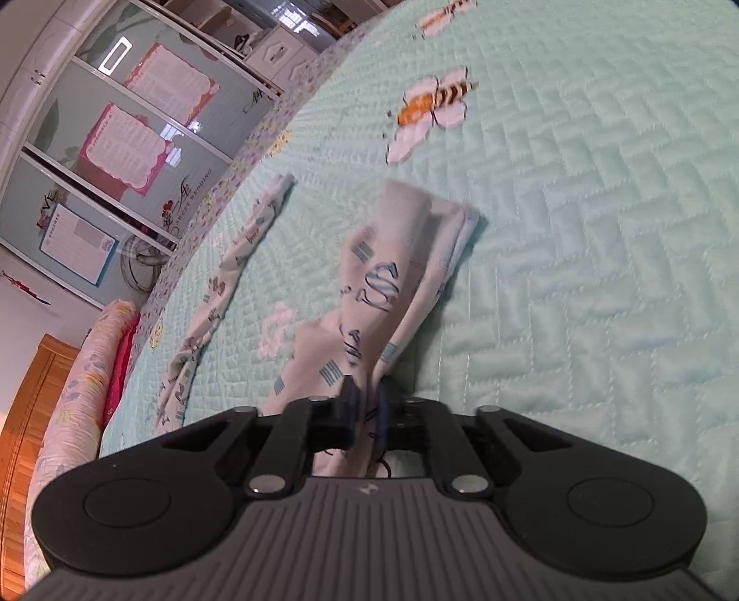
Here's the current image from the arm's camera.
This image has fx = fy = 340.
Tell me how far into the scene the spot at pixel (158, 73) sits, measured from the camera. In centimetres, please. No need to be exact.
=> approx. 157 centimeters
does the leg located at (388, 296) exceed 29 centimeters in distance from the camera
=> nope
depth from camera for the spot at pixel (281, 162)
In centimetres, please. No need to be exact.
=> approx. 57 centimeters
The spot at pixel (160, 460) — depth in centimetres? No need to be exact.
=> approx. 6 centimeters
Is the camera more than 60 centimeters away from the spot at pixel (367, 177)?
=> nope
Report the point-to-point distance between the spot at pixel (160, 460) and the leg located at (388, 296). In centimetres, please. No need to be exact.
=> approx. 11 centimeters
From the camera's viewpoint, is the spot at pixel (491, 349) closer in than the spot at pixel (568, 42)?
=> yep
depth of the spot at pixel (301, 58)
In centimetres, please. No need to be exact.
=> approx. 191 centimeters
